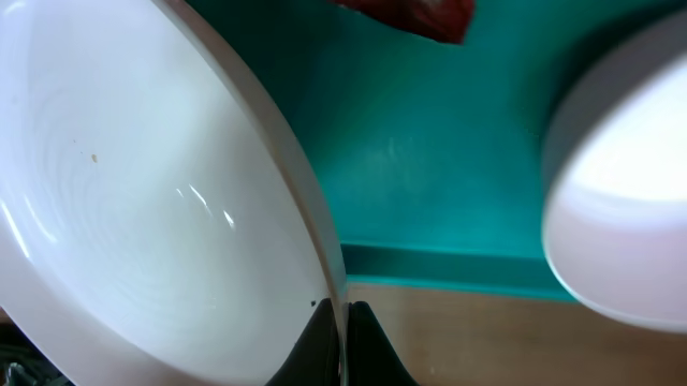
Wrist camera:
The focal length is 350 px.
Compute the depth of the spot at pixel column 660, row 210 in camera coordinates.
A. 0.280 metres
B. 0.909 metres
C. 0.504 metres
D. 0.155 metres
D.
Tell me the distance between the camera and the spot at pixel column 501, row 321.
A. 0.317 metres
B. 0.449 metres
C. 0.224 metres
C.
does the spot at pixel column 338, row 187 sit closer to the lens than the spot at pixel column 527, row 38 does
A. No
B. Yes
A.
